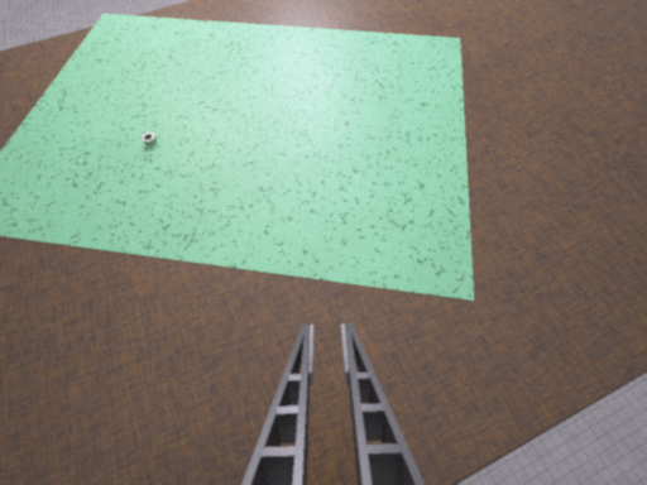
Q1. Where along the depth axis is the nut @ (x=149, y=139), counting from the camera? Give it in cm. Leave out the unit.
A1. 26.3

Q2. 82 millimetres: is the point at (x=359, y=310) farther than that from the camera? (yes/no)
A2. yes

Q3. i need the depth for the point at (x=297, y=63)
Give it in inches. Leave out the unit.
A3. 12.1

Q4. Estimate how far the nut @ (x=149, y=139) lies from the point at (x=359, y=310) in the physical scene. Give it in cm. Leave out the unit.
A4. 22.3

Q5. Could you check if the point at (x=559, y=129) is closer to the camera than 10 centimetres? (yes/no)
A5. no

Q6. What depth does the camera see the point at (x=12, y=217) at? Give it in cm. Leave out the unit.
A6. 23.9

